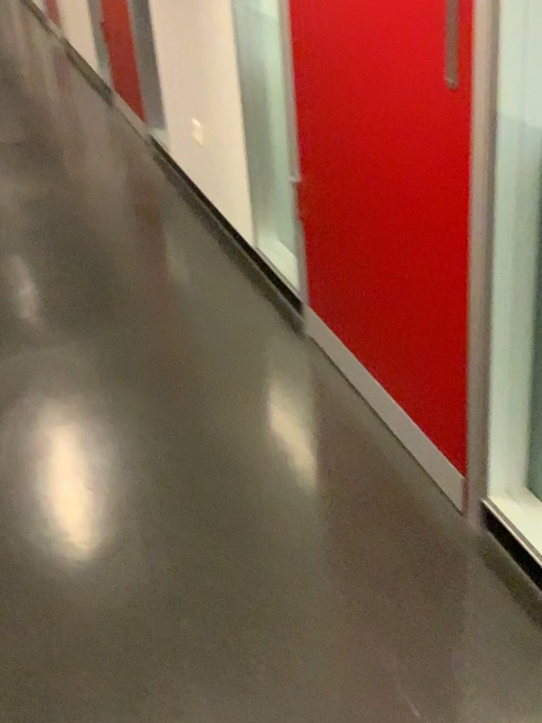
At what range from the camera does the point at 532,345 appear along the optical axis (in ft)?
6.09

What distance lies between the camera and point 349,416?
2.50m

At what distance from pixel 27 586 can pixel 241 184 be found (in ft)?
5.99

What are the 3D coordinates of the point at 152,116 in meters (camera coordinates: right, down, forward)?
(-0.60, -1.23, 4.76)

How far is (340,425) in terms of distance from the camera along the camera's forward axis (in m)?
2.47

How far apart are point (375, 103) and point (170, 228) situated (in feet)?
6.08

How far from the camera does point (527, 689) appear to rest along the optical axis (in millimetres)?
1696

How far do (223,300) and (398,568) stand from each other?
4.63ft

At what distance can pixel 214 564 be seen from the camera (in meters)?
2.05

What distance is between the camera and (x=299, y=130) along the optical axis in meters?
2.57

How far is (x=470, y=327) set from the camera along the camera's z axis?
1873mm

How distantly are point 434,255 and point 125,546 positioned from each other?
3.02ft

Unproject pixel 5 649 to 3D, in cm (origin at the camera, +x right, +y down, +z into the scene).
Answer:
(-52, 56, 186)

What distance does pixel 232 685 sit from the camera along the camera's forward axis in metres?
1.75

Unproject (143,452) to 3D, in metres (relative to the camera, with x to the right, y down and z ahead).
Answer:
(-0.33, 0.23, 2.44)

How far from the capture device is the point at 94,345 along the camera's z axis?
9.80 feet

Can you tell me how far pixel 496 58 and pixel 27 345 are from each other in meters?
1.90
